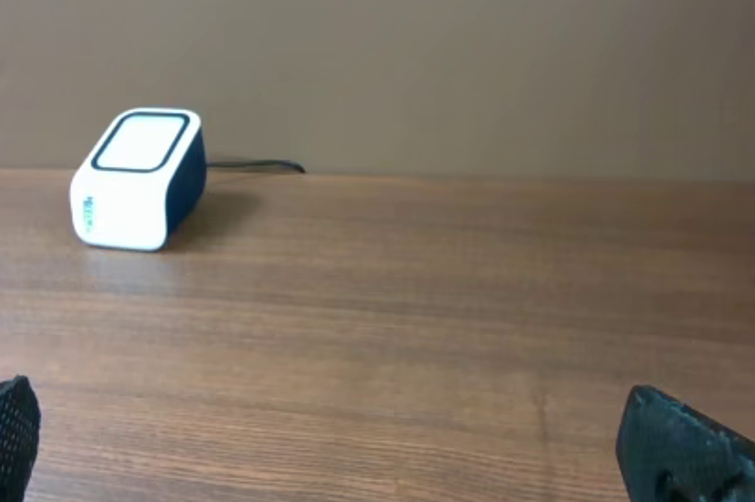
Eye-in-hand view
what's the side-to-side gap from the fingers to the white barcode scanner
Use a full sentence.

For the fingers to line up with the white barcode scanner, the hand should shift 16 centimetres left.

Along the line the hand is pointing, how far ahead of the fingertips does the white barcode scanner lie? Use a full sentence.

The forward offset of the white barcode scanner from the gripper's fingertips along the gripper's axis is 38 centimetres.

